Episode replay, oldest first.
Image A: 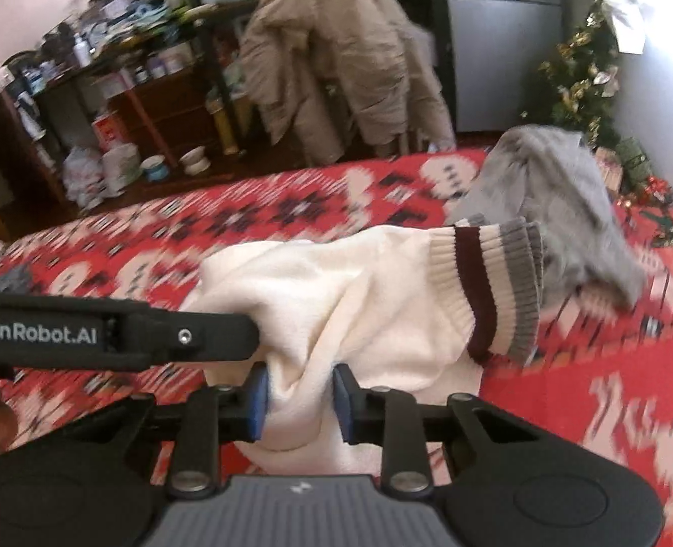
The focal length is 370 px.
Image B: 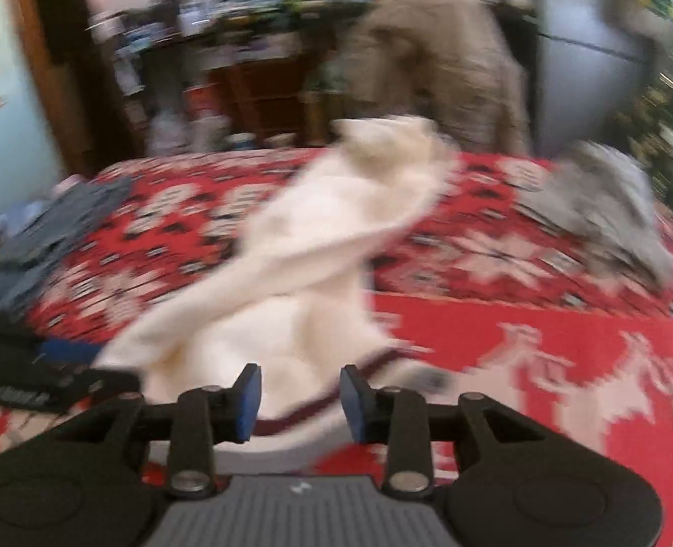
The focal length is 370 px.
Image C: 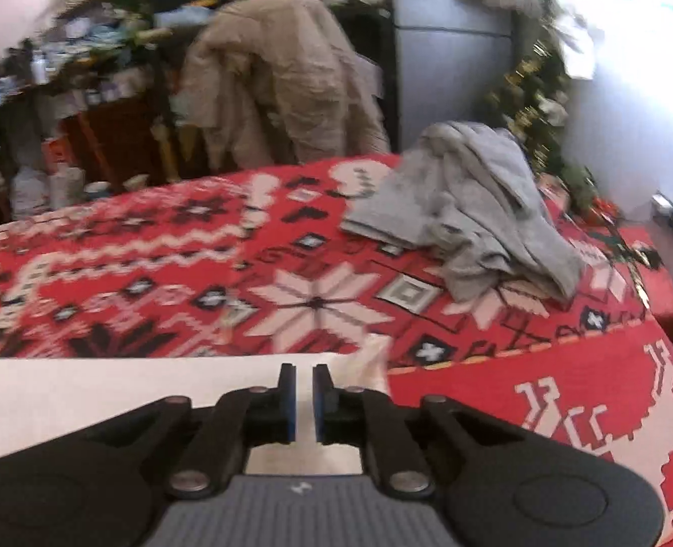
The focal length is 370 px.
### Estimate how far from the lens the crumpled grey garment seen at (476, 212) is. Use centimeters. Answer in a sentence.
The depth is 27.3 cm.

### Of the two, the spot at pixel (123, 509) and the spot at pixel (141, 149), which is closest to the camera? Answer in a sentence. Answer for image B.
The spot at pixel (123, 509) is closer to the camera.

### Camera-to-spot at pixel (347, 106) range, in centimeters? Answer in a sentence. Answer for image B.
I'd estimate 179.2 cm.

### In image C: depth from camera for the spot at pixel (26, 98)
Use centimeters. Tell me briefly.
About 138.5 cm from the camera.

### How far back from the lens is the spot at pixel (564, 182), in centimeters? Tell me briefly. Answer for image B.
39.0 cm.

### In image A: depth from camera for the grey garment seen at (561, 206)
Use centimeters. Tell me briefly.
Somewhere near 29.0 cm.

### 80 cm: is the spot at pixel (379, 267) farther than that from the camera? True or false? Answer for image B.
False.

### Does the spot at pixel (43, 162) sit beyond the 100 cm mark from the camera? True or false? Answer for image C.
True.

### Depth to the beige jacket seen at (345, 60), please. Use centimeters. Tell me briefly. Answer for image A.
About 86.3 cm.

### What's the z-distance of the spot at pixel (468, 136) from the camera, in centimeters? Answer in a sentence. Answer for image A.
That's 149.7 cm.

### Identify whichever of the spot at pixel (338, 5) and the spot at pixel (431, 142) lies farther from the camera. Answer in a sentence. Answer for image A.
The spot at pixel (431, 142) is further.

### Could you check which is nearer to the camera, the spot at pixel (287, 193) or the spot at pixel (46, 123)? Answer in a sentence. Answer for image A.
That would be the spot at pixel (287, 193).

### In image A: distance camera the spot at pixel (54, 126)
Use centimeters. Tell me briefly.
165.6 cm.

